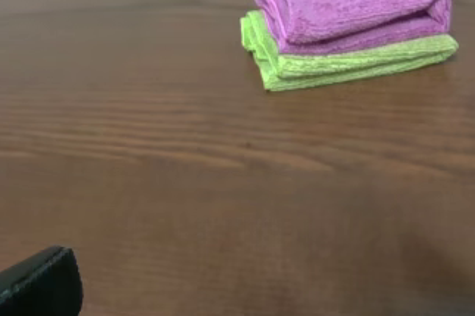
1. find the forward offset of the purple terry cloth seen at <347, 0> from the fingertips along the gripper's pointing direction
Looks like 29.7 cm.
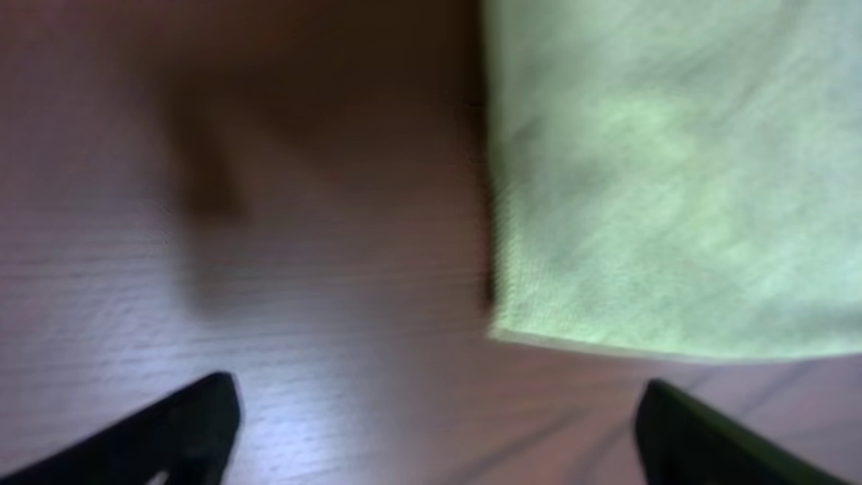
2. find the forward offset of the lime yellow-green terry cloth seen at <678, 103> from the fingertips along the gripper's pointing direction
Looks like 12.2 cm.
